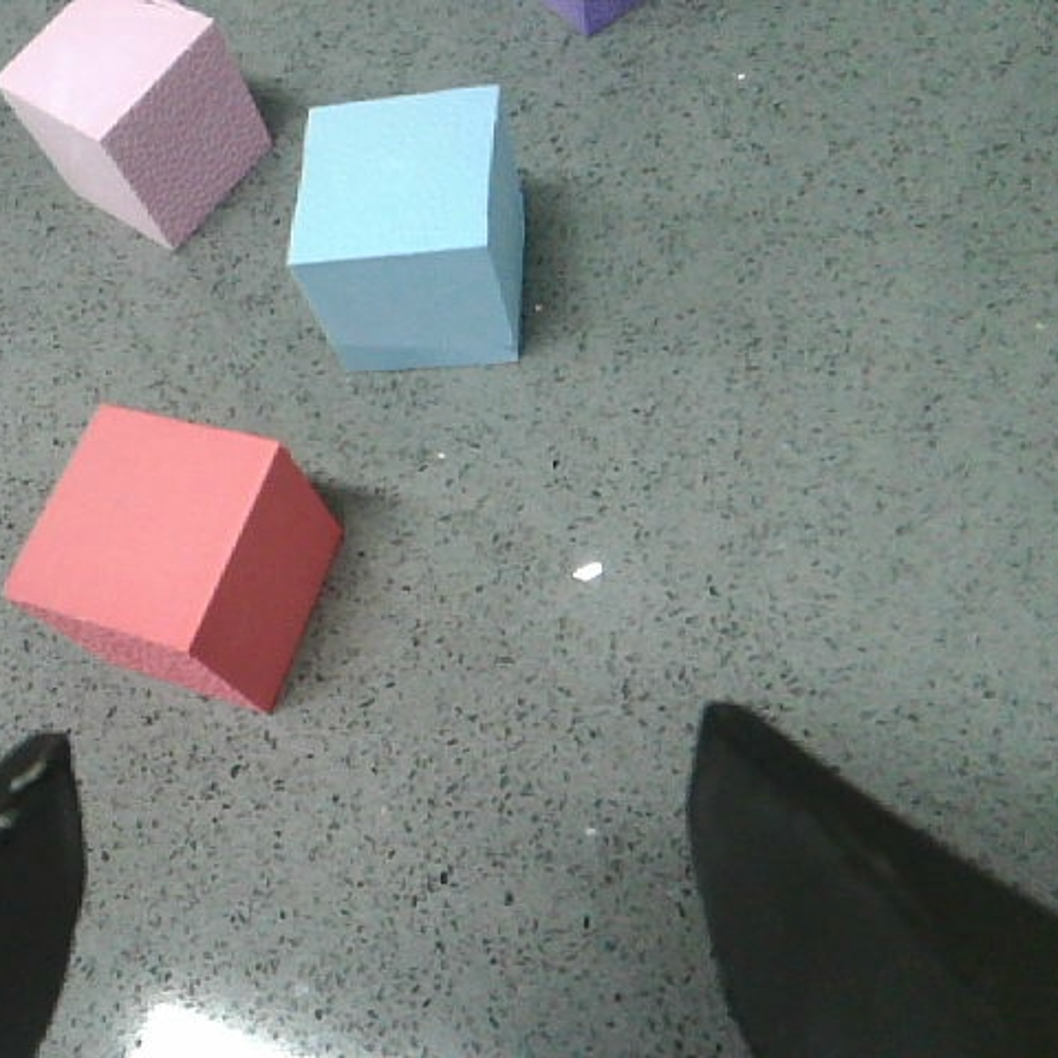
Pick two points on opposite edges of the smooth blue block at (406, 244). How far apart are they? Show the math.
Actual size: about 8.2 cm
Opposite edges: (398, 98), (414, 366)
Size in pixels = sqrt((414 - 398)^2 + (366 - 98)^2) = 268 px
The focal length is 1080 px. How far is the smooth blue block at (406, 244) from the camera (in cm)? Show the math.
Distance from the camera = focal length * actual size / size in pixels = 1080 * 8.2 / 268 = 33.0 cm
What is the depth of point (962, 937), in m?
0.072
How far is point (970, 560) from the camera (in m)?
0.290
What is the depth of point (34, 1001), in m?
0.097
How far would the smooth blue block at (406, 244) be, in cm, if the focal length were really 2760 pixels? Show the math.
Distance from the camera = focal length * actual size / size in pixels = 2760 * 8.2 / 268 = 84.4 cm
